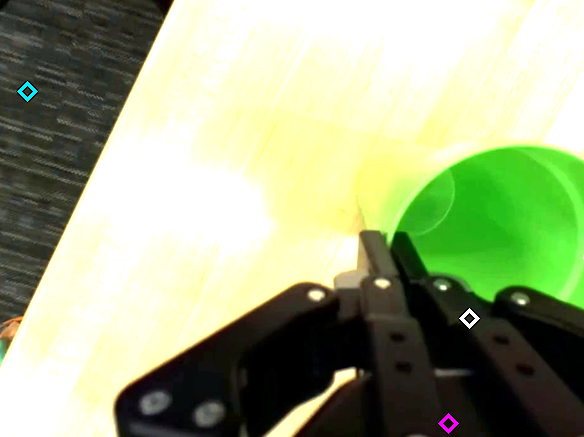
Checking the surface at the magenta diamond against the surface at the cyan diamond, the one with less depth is the surface at the magenta diamond.
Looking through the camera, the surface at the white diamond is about 10.5 cm away.
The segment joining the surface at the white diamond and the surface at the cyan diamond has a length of 136.6 cm.
